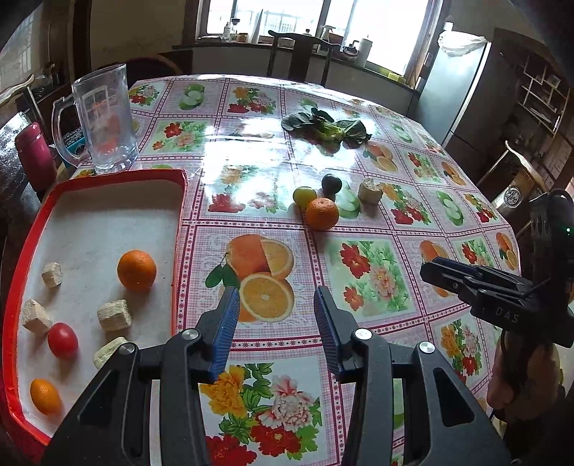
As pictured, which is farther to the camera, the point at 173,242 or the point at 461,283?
the point at 173,242

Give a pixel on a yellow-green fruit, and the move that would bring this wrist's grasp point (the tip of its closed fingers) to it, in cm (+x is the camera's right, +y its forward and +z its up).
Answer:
(304, 195), offset (3.2, 11.7, 7.9)

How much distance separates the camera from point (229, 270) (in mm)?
197

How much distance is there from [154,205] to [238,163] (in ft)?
0.425

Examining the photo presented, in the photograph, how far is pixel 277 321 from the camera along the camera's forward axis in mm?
174

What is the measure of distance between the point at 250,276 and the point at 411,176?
1.238ft

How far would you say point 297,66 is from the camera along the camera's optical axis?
111.3cm

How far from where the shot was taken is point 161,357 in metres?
0.067

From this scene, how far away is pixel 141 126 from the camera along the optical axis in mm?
309

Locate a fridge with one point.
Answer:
[463, 90]

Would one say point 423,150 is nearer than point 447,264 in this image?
No

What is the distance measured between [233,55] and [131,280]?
1.572 m

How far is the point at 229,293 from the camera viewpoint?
0.112 m

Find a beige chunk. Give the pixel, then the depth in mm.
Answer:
(370, 191), 272 mm

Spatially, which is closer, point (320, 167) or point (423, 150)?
point (320, 167)

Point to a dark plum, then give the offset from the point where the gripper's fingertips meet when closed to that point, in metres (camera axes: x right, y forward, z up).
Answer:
(331, 184), offset (0.071, 0.143, 0.101)

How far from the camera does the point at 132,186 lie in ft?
0.718

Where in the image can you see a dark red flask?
(34, 154)

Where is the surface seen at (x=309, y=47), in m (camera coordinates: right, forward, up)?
(0.210, 1.019, 1.196)

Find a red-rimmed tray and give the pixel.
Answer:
[174,229]

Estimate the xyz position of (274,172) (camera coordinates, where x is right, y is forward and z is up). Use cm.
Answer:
(-0.2, 29.3, 8.5)

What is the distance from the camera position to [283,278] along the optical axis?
20.1 cm

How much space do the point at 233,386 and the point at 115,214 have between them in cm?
21.5
